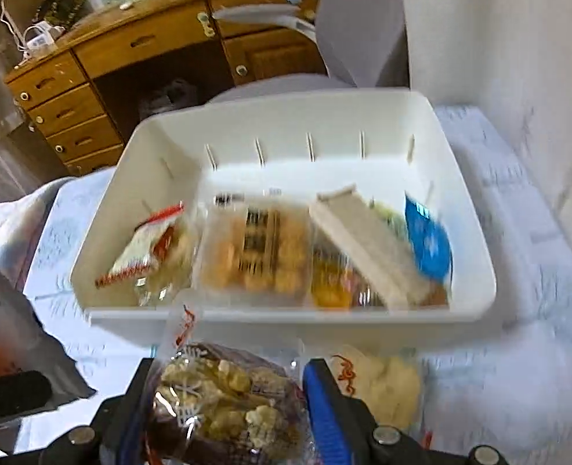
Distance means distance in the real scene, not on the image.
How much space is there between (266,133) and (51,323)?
320 mm

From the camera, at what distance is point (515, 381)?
0.749ft

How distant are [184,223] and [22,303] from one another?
17.9 cm

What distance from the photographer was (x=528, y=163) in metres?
0.354

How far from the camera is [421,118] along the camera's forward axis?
331 millimetres

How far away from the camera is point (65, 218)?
0.422 m

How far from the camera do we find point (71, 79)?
1.012 metres

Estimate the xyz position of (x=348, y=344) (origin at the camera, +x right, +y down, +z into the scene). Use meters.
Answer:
(0.045, 0.077, 0.237)

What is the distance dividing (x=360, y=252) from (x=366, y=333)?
6.4 centimetres

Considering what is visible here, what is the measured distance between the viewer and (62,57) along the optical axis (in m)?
0.941

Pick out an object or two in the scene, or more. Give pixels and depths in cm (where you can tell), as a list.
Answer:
- white bin (463, 303)
- table (521, 245): 30.2 cm

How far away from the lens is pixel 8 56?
3.267 feet

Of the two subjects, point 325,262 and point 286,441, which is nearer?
point 286,441

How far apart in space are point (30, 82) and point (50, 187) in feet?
2.331

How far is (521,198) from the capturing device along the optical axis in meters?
0.336

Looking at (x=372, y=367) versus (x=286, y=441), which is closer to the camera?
(x=286, y=441)

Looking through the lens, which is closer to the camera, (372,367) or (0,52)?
(372,367)

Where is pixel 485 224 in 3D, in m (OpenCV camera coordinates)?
(0.205, -0.014, 0.324)
